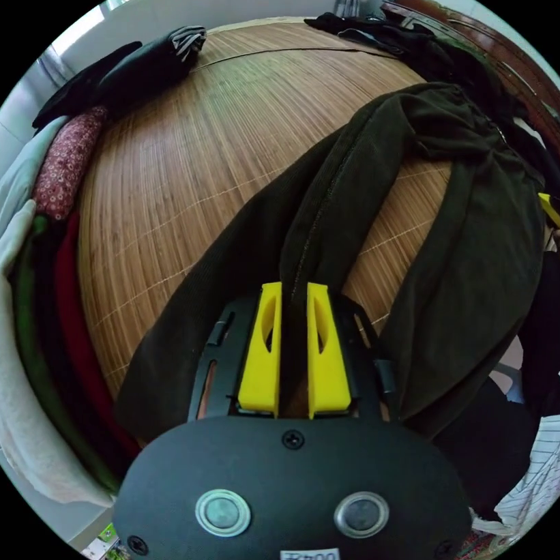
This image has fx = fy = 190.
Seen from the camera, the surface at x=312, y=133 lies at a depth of 9.4 inches.
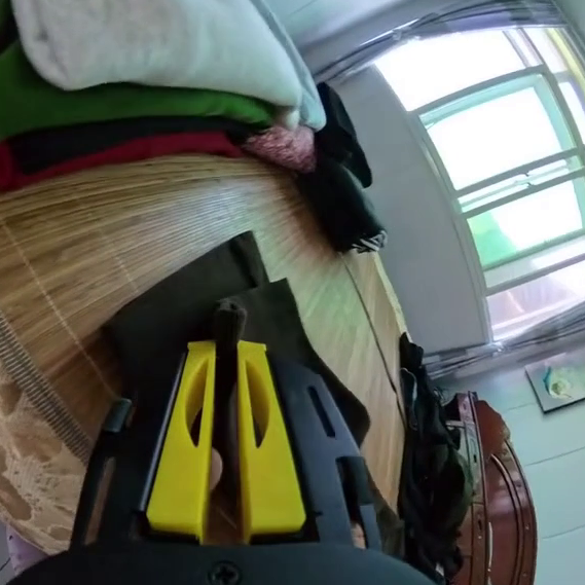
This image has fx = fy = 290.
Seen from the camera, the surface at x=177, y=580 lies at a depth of 1.3 inches.
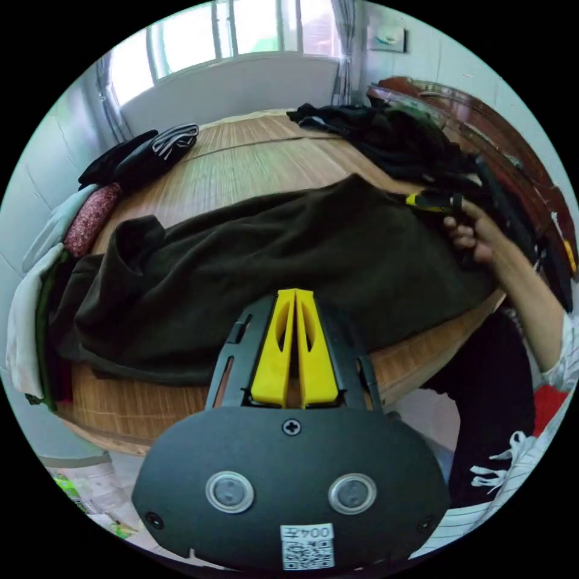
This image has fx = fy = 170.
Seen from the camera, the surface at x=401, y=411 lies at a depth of 26.1 inches.
